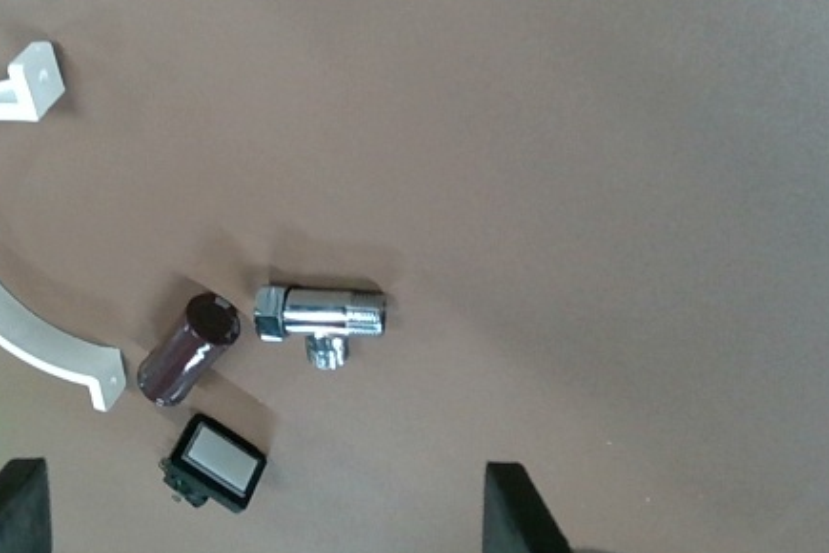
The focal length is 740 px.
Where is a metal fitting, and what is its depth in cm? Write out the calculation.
Pixel: (326, 315)
Opposite edges: (257, 324), (382, 333)
Span in pixels = √((382 - 257)² + (333 - 324)²) = 125 px
Actual span ≈ 5.6 cm
Distance from the camera = focal length · actual span / span in pixels = 740 · 5.6 / 125 = 33.2 cm
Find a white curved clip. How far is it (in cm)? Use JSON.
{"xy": [33, 86], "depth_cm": 29.9}
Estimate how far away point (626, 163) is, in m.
0.273
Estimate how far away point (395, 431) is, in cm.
38.2
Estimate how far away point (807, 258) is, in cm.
27.4
